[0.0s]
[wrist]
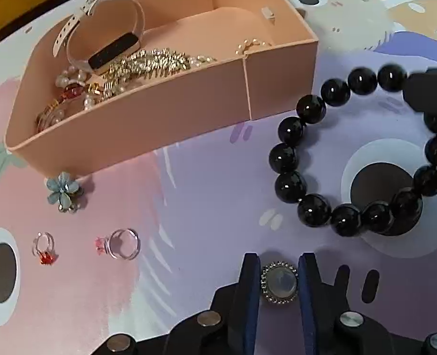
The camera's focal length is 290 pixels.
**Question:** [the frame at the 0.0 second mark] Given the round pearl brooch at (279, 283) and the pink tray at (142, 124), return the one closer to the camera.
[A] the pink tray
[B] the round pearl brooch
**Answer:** B

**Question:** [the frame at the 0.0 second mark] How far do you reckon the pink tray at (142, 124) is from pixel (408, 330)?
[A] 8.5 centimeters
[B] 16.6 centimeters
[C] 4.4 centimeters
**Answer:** B

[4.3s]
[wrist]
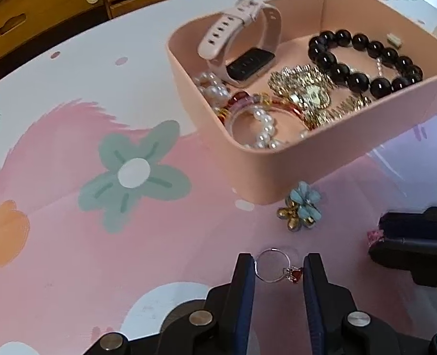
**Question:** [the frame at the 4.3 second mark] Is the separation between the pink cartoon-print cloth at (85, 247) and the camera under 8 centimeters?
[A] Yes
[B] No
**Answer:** B

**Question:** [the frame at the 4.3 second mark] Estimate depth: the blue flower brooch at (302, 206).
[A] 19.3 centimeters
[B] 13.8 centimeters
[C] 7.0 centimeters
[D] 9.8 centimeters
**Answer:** B

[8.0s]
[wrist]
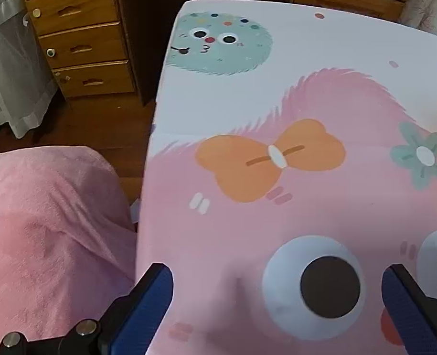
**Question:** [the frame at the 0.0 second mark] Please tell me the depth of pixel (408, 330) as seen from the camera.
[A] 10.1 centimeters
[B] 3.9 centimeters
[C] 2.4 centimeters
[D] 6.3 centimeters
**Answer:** A

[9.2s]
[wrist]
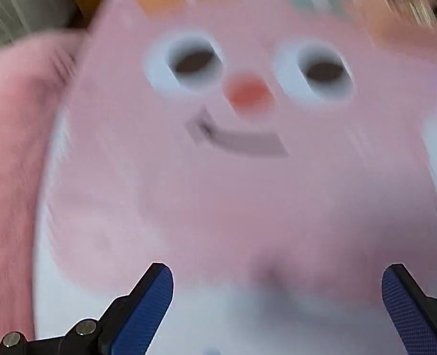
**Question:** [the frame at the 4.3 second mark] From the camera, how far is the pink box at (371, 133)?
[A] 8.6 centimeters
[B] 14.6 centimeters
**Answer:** B

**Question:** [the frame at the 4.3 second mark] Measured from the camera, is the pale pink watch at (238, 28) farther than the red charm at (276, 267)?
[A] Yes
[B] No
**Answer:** A

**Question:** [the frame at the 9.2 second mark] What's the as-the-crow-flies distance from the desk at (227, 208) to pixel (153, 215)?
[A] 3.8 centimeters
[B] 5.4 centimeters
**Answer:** B

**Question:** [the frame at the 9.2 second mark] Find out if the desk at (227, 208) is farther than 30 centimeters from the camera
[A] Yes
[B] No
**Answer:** B

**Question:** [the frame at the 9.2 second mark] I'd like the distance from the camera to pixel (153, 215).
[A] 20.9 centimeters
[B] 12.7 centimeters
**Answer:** A

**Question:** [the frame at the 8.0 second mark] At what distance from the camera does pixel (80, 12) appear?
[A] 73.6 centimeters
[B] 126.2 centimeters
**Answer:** A

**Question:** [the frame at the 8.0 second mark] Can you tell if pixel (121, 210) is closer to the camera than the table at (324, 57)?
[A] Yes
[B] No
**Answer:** B

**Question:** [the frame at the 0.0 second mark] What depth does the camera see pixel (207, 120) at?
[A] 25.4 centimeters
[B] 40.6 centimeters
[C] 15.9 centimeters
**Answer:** C

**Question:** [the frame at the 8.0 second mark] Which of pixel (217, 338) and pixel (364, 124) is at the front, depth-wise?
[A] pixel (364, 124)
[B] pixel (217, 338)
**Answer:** B

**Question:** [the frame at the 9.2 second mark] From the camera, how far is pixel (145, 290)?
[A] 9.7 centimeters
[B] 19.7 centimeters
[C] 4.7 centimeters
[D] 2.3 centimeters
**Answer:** A

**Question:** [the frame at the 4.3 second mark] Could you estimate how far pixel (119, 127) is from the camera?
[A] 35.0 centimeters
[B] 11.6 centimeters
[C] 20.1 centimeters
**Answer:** C

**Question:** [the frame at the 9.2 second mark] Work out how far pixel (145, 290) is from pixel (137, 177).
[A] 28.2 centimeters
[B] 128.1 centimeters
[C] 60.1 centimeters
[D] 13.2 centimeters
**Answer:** D

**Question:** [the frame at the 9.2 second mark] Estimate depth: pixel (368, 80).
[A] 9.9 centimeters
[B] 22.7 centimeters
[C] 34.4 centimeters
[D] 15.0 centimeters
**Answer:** B

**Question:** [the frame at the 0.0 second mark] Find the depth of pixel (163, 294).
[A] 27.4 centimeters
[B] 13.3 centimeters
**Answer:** B

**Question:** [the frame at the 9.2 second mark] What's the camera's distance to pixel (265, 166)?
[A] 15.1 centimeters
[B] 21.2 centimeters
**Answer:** B

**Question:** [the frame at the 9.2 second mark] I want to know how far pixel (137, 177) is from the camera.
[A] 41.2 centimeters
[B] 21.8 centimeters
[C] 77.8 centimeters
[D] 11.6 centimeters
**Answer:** B

